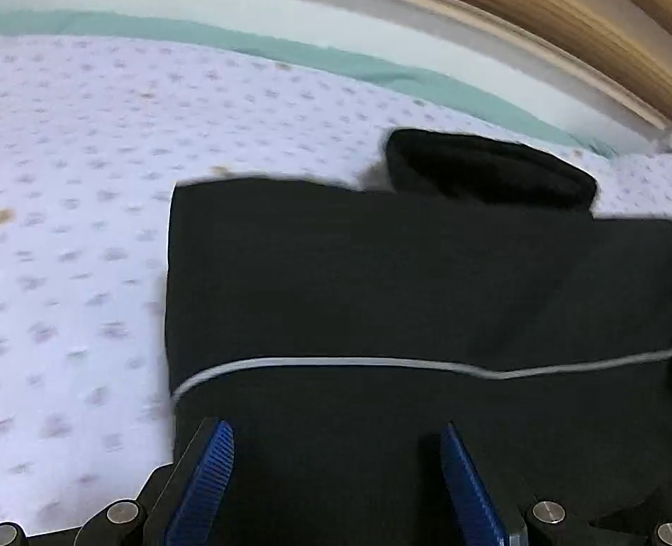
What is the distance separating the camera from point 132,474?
0.642 ft

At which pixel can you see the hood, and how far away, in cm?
(485, 174), 48.0 cm

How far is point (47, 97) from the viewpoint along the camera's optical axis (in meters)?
0.45

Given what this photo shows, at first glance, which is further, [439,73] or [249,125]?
[439,73]

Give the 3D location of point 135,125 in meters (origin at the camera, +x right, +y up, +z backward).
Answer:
(-0.230, 0.174, -0.449)

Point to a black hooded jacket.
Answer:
(422, 287)

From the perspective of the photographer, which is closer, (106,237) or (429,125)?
(106,237)

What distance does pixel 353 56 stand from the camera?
723mm

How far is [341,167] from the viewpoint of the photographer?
517mm

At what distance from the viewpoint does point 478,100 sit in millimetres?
774

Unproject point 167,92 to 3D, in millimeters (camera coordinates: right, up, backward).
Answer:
(-225, 246, -525)

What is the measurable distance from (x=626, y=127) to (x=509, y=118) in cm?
38.1

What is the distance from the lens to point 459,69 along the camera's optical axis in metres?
0.78

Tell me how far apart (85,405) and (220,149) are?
1.064 feet

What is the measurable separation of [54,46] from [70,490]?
0.64 m

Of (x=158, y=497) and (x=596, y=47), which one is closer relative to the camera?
(x=158, y=497)

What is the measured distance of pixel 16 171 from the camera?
34.1cm

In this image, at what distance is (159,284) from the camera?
303mm

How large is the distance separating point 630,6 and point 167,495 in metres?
1.06
